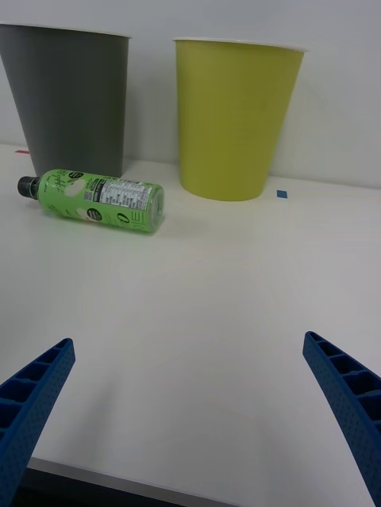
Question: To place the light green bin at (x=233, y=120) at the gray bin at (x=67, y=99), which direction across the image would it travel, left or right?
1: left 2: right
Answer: 1: left

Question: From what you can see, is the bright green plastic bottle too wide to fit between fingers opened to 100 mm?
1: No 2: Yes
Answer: 1: No

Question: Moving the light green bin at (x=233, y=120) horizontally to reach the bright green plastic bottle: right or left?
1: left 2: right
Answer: 1: left

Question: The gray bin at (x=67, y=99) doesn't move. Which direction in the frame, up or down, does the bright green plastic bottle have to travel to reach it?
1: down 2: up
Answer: 2: up

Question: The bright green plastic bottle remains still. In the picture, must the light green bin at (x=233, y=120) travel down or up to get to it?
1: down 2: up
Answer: 1: down

